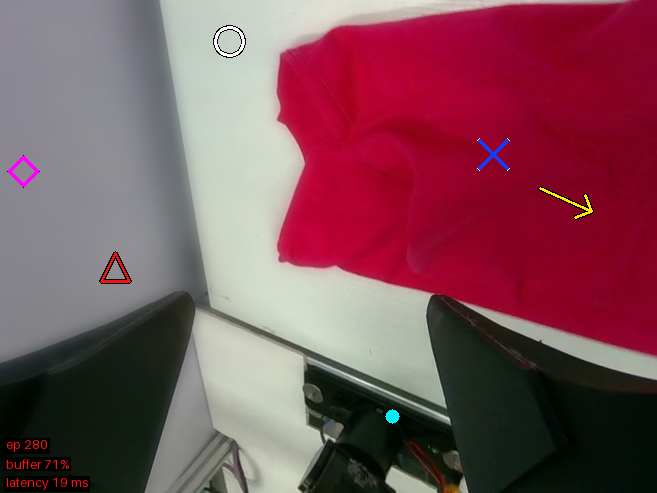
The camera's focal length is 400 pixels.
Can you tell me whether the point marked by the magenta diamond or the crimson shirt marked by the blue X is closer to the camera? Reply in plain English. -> Going with the crimson shirt marked by the blue X.
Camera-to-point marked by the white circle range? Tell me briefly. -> Estimated at 33.6 centimeters.
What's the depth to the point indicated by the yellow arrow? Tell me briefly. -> Approximately 25.2 centimeters.
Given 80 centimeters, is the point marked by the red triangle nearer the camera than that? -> yep
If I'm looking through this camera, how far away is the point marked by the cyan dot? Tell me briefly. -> Maybe 43.7 centimeters.
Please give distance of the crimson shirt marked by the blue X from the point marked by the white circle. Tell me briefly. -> Roughly 23.4 centimeters.
